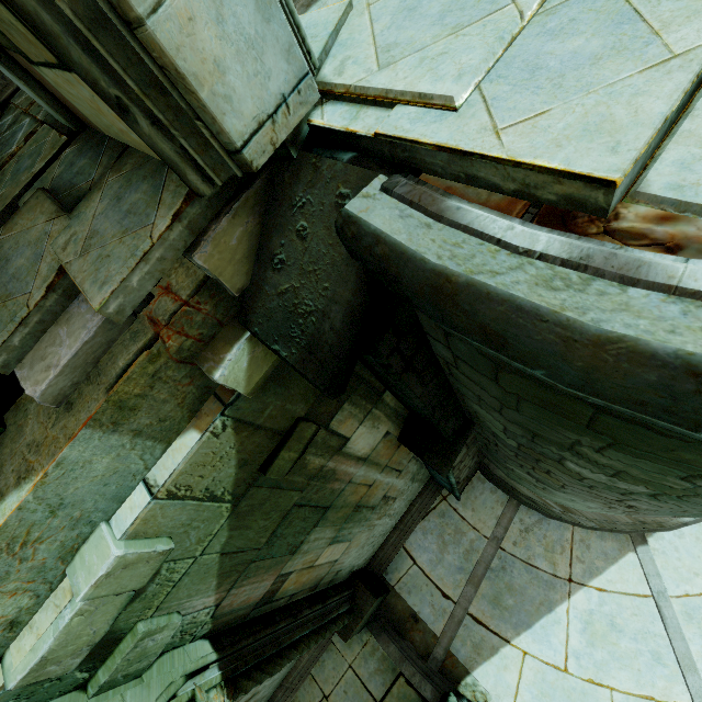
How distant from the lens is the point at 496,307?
3.26 ft

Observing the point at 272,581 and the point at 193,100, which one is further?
the point at 272,581

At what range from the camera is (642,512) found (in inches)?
175

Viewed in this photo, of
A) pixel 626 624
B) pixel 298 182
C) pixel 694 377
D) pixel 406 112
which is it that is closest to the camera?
pixel 694 377

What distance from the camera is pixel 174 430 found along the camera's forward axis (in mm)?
2375

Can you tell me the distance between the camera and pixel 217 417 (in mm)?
2373

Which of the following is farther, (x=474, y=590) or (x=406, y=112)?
(x=474, y=590)

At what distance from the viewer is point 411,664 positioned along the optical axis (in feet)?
23.0

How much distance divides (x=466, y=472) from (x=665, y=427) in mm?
6307

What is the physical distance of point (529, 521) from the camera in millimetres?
7301

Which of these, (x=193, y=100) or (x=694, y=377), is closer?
(x=694, y=377)

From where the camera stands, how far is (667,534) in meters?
6.44

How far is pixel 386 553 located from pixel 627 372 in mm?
8457

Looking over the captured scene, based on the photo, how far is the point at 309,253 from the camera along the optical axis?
174 cm

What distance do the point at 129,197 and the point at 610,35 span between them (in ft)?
7.15

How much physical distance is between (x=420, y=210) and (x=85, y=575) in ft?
9.41

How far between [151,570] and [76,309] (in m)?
1.88

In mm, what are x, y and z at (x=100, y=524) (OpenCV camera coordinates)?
(-1655, 1148, 2318)

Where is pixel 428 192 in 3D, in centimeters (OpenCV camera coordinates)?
(27, -55, 122)

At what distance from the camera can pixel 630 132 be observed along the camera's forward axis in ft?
3.14

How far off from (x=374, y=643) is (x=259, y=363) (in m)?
8.08

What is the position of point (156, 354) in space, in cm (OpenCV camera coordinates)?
(-111, 2, 200)

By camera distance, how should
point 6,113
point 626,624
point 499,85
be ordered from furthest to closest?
point 626,624 → point 6,113 → point 499,85
